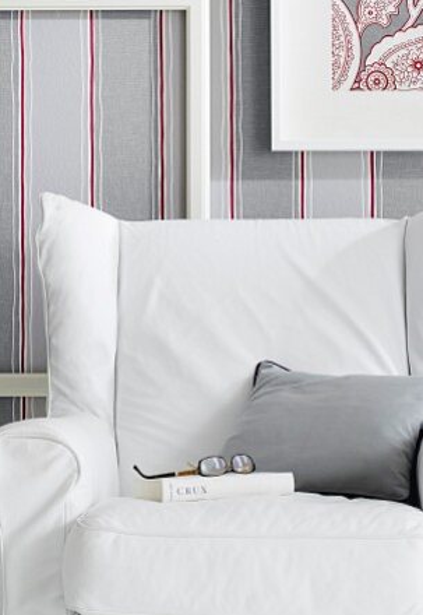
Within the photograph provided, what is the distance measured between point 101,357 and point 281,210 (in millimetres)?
527

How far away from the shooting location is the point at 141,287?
2723 millimetres

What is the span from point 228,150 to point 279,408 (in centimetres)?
69

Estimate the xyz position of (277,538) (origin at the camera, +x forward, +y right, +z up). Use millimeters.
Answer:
(2102, 98, -345)

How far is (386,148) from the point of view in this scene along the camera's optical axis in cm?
290

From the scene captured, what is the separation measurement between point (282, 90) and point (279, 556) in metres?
1.17

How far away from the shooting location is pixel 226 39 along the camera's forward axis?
2.94 metres

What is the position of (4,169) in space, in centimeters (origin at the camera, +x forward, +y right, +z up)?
(293, -43, 29)

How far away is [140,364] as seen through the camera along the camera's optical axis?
269 cm

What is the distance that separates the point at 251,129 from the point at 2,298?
2.06 ft

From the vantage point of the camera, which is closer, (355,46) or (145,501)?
(145,501)

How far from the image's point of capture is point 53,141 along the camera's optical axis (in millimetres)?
2932

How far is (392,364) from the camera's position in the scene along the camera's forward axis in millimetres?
2670

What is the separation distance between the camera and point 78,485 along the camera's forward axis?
219cm

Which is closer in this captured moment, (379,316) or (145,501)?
(145,501)

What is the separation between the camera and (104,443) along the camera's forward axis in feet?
8.04

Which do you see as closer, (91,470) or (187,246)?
(91,470)

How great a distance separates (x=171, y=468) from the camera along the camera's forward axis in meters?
2.64

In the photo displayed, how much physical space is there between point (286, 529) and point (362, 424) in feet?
1.03

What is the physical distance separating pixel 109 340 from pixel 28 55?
0.66 m

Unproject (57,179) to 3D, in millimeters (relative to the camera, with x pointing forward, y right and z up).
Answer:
(2931, -320, 266)
